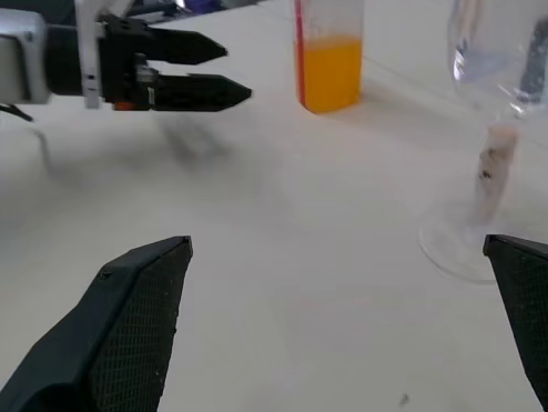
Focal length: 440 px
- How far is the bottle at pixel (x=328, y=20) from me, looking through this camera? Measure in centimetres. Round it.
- 36 cm
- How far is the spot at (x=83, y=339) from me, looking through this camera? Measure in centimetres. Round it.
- 6 cm
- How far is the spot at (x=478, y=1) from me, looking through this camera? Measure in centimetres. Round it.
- 17 cm
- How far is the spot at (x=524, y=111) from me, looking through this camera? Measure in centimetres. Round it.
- 18 cm
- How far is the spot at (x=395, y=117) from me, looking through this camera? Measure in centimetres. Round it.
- 39 cm
